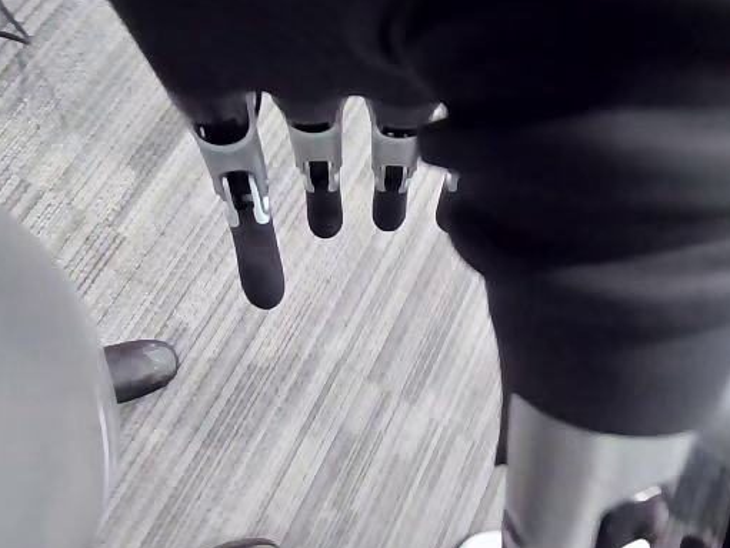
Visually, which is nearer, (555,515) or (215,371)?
(555,515)

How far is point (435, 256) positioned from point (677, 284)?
2.329 ft

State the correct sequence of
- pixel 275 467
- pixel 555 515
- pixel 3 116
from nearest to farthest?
pixel 555 515
pixel 3 116
pixel 275 467

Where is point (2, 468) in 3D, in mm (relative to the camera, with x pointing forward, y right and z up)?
(139, -117, -63)

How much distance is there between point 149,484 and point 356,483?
0.302 meters

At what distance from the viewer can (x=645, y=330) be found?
0.060 meters

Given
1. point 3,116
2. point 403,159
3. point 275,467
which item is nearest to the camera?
point 403,159

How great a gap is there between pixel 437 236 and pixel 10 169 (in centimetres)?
59.8

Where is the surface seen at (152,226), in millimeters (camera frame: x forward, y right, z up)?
(564, -274, 61)

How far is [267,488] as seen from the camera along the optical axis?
0.630 meters

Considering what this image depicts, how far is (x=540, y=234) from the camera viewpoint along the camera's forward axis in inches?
2.46

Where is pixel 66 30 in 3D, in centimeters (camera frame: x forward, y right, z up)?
(53.2, -35.8, 29.2)

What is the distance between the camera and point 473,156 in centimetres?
6.3

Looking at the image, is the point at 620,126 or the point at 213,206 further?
the point at 213,206

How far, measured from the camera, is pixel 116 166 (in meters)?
0.550

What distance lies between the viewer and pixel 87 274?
53.4 centimetres

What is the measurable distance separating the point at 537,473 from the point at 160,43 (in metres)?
0.110

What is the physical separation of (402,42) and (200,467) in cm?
64.2

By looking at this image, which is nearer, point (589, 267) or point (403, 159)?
point (589, 267)

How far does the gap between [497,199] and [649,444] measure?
5.1cm

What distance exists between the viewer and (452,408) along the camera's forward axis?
2.533ft

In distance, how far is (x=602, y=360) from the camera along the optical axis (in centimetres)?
6.5

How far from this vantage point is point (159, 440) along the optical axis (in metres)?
0.567
